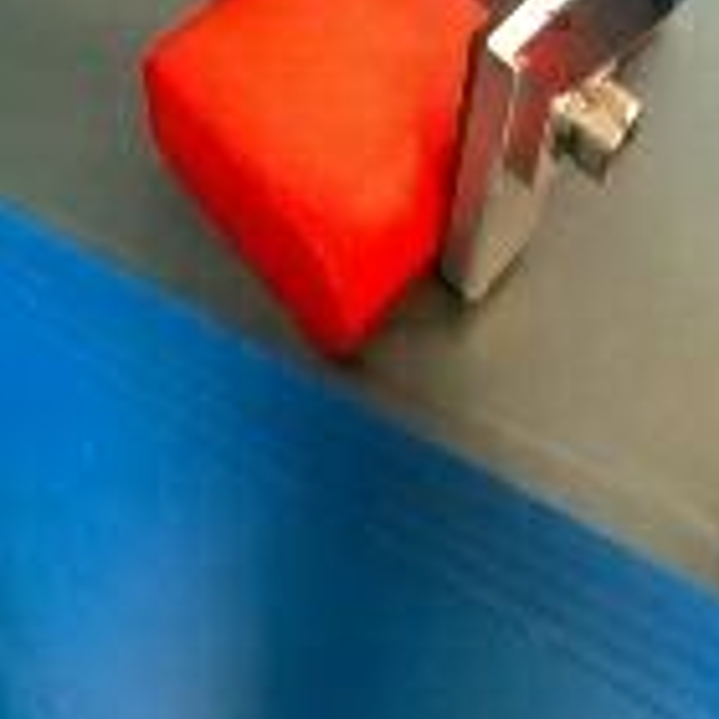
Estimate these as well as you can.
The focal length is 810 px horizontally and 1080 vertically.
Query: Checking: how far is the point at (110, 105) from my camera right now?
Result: 0.15m
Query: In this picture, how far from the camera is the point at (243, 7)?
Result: 0.15m
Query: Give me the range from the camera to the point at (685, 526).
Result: 0.13m
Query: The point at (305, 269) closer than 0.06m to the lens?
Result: No
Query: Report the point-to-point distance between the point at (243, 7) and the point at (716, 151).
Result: 0.09m
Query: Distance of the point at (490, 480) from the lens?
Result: 0.07m
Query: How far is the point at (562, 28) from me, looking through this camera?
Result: 0.12m
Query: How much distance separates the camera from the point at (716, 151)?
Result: 0.16m
